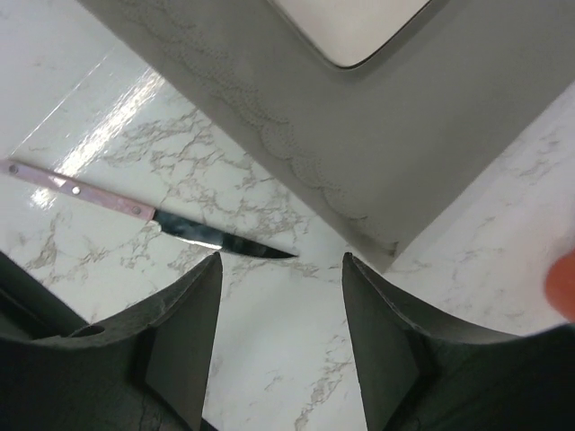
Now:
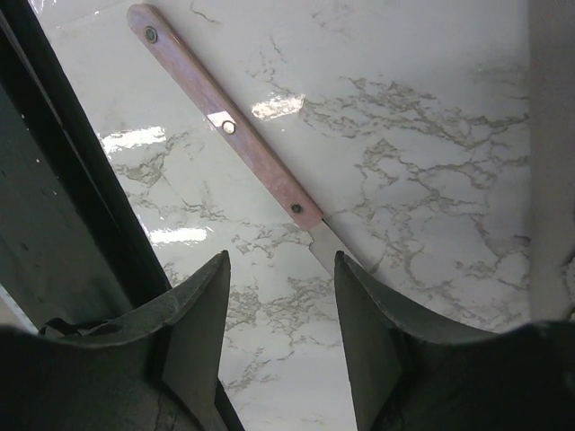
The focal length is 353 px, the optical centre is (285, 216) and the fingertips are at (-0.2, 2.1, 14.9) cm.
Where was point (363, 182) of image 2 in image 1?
[161, 177]
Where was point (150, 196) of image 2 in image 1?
[56, 271]
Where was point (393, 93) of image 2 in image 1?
[142, 129]
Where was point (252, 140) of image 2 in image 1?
[92, 189]
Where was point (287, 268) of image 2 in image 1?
[162, 258]
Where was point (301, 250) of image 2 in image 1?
[162, 239]
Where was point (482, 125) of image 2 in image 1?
[186, 118]
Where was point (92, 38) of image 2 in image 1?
out of view
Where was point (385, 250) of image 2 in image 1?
[200, 206]
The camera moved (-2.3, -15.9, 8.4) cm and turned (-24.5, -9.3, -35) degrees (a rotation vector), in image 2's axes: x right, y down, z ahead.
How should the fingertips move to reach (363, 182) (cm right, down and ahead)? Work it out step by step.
Same point in image 1: (161, 177)
Lens distortion: small
Without the rotation = (161, 177) rotated by (24.5, 9.3, 35) degrees = (303, -41)
Shift in y = -41 - 182 = -223 px
Pixels from centre = -41 - 216 = -257 px
Depth = (focal length * move down - pixels from centre * move ahead) / shift = (353 * (-15.9) - (-257) * 8.4) / (-223) = (-5612.7 - (-2158.8)) / (-223) = -3453.9 / (-223) = 15.5 cm
Right of the camera = (x - centre x) * depth / focal length = (363 - 285) * 15.5 / 353 = 3.4 cm
Down from the camera = (y - centre y) * depth / focal length = (182 - 216) * 15.5 / 353 = -1.5 cm
From the fingertips = (right, down, depth) - fingertips = (3.4, -1.5, 15.5) - (-0.2, 2.1, 14.9) = (3.6, -3.6, 0.6) cm
Would closing now pinch that exact spot? no
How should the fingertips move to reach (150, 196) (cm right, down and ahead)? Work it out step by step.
Same point in image 1: (56, 271)
Lens distortion: small
Without the rotation = (56, 271) rotated by (24.5, 9.3, 35) degrees = (165, -2)
Shift in y = -2 - 196 = -198 px
Pixels from centre = -2 - 216 = -218 px
Depth = (focal length * move down - pixels from centre * move ahead) / shift = (353 * (-15.9) - (-218) * 8.4) / (-198) = (-5612.7 - (-1831.2)) / (-198) = -3781.5 / (-198) = 19.1 cm
Right of the camera = (x - centre x) * depth / focal length = (150 - 285) * 19.1 / 353 = -7.3 cm
Down from the camera = (y - centre y) * depth / focal length = (196 - 216) * 19.1 / 353 = -1.1 cm
From the fingertips = (right, down, depth) - fingertips = (-7.3, -1.1, 19.1) - (-0.2, 2.1, 14.9) = (-7.1, -3.2, 4.2) cm
Would closing now pinch that exact spot? no
